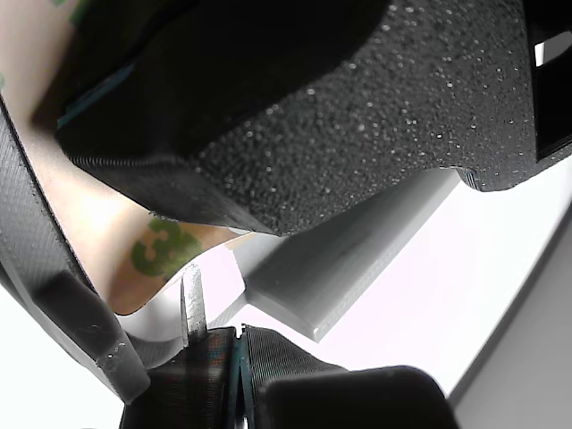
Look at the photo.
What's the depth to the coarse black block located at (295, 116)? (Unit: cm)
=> 6.8
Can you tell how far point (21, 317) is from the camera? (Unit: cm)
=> 15.7
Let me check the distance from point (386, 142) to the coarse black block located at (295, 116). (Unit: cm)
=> 1.7
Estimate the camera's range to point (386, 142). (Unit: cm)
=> 8.0
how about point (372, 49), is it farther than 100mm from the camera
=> no
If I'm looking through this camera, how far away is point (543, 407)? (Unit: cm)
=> 64.7
